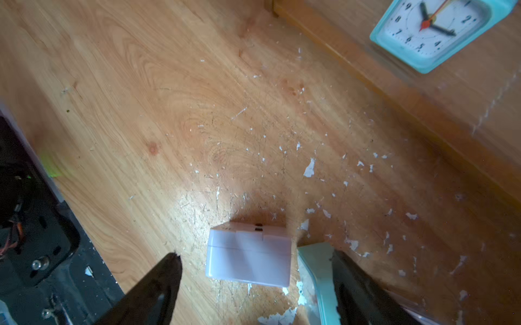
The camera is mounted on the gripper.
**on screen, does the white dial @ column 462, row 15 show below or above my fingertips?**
above

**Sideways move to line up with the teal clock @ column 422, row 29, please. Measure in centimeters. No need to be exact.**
right 13

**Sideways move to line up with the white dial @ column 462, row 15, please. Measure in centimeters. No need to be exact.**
right 13

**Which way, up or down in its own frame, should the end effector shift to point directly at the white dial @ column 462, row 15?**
up

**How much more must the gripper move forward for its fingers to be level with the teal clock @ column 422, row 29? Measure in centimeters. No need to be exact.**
10

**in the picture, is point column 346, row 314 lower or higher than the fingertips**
lower

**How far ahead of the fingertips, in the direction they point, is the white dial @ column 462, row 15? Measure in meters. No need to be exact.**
0.08

